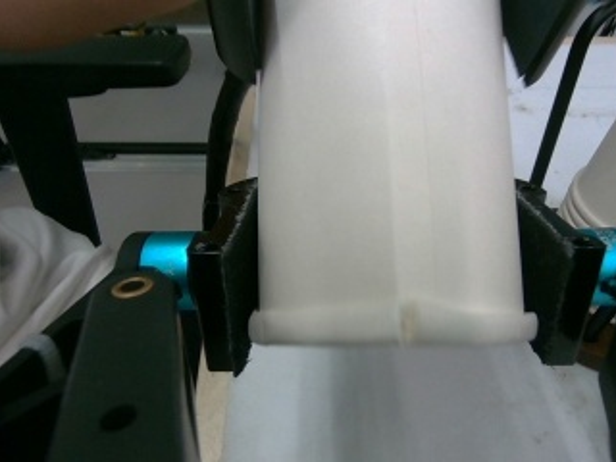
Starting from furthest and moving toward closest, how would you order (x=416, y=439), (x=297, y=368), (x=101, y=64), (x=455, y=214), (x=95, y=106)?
(x=95, y=106) → (x=101, y=64) → (x=297, y=368) → (x=416, y=439) → (x=455, y=214)

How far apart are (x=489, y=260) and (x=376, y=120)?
34 mm

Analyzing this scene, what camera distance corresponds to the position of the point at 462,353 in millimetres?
184

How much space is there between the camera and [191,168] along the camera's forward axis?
1.306 meters

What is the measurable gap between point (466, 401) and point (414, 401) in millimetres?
22

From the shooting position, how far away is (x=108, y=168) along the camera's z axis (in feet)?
4.292

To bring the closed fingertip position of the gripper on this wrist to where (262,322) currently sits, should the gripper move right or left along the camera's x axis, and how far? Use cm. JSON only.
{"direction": "left", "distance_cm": 2.7}

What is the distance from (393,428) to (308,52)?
14.2cm

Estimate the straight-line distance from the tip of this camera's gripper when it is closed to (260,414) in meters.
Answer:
0.096

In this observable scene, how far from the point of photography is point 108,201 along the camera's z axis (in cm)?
120.3

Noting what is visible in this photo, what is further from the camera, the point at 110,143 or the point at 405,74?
the point at 110,143

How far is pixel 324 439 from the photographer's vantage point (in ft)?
0.524

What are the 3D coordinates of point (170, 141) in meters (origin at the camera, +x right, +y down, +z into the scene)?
(-0.437, -0.288, 1.382)

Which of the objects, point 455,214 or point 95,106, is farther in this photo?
point 95,106

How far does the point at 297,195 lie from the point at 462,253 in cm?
3.3

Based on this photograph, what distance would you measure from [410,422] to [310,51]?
0.471 feet

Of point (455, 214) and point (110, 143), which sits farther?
point (110, 143)

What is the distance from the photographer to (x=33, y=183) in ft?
1.363

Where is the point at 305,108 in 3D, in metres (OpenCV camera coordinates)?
(0.000, -0.024, 0.081)

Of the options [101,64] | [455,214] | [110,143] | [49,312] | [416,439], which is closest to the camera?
[455,214]

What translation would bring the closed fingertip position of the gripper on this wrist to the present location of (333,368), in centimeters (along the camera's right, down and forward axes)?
(-0.7, 5.4, 7.1)

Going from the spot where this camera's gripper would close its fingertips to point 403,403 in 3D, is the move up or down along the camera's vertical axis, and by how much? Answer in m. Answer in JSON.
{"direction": "down", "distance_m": 0.064}

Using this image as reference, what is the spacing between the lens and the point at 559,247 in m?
0.075

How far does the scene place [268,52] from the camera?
4.03 inches

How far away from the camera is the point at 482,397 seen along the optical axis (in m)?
0.168

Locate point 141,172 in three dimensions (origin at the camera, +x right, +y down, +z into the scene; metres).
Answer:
(-0.492, -0.175, 1.291)

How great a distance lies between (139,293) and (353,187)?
1.62 inches
